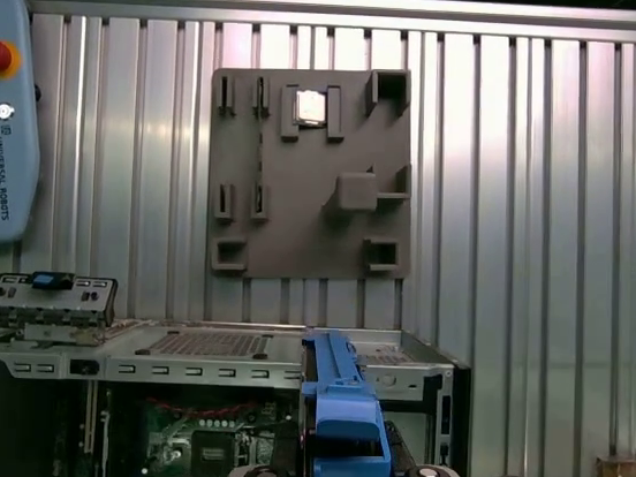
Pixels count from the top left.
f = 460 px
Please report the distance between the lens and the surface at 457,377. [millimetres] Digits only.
309
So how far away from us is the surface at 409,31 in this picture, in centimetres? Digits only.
49.4
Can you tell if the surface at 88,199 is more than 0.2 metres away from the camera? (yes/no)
yes
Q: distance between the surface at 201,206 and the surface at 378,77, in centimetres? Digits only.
22.1
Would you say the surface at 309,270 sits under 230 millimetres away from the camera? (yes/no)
no
